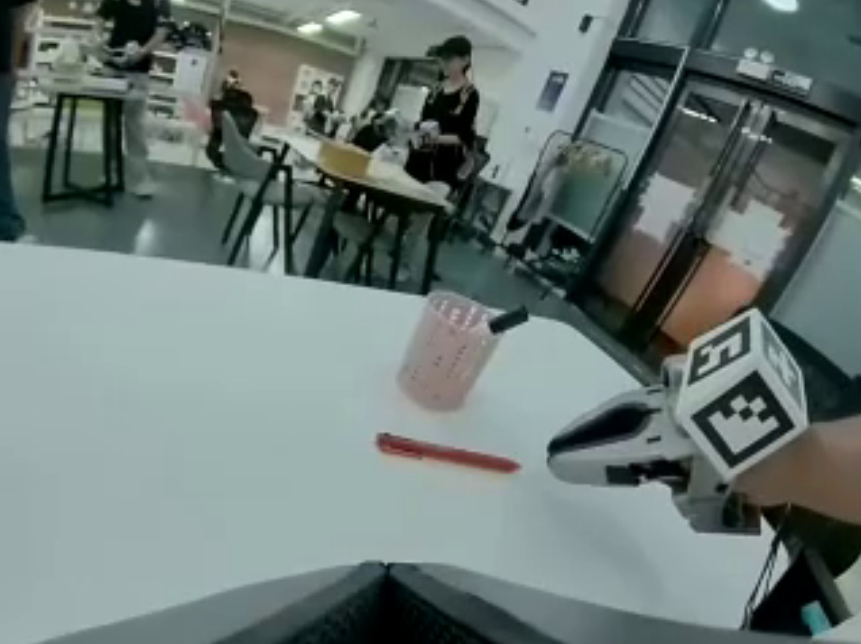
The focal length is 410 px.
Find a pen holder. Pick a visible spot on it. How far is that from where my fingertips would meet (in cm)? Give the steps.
Where the fingertips would meet: at (409, 550), depth ≈ 11.0 cm
Pen holder: at (448, 353), depth ≈ 39.8 cm
Forward = object depth − fingertip depth = 39.8 − 11.0 = 28.8 cm
Right of the fingertips ≈ 5.7 cm
Down from the fingertips ≈ -6.2 cm
Straight-line distance = √(forward² + right² + down²) = √(28.8² + 5.7² + (-6.2)²) = 30.0 cm
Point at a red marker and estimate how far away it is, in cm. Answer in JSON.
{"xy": [393, 445], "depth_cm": 36.1}
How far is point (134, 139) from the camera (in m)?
2.473
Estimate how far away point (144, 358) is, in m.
0.344
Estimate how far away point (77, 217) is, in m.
2.119
